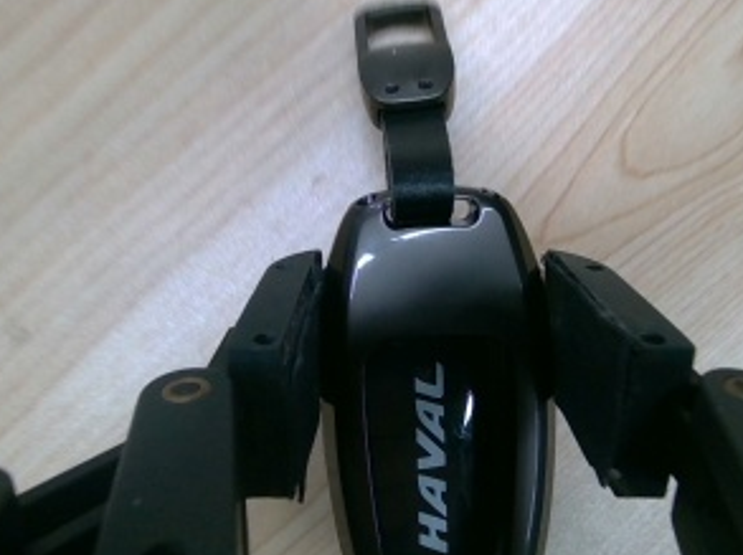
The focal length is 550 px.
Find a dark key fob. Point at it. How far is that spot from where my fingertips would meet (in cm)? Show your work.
Where the fingertips would meet: at (425, 300), depth ≈ 11.4 cm
Dark key fob: at (439, 409), depth ≈ 9.2 cm
Ahead = object depth − fingertip depth = 9.2 − 11.4 = -2.2 cm
Right of the fingertips ≈ 0.1 cm
Down from the fingertips ≈ 1.7 cm
Distance = √(ahead² + right² + down²) = √((-2.2)² + 0.1² + 1.7²) = 2.8 cm
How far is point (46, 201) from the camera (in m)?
0.141
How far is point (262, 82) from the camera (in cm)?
14.0
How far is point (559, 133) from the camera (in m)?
0.137
